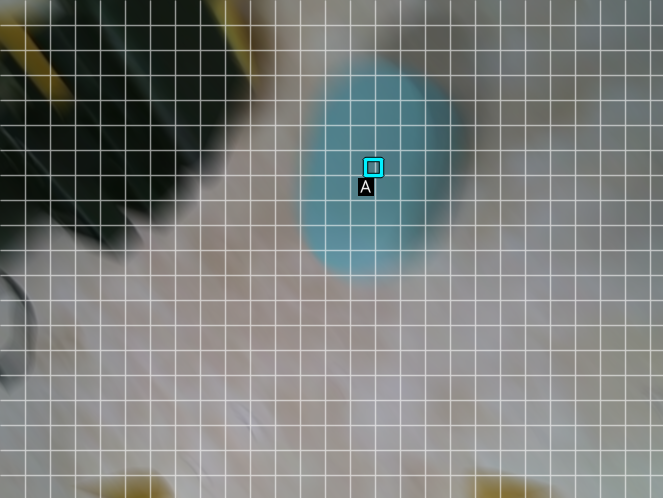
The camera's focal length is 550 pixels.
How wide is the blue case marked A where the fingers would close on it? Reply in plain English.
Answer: A gripper closing on the blue case marked A needs an opening of about 43 mm.
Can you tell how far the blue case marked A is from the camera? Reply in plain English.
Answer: The blue case marked A lies at roughly 149 mm from the camera.
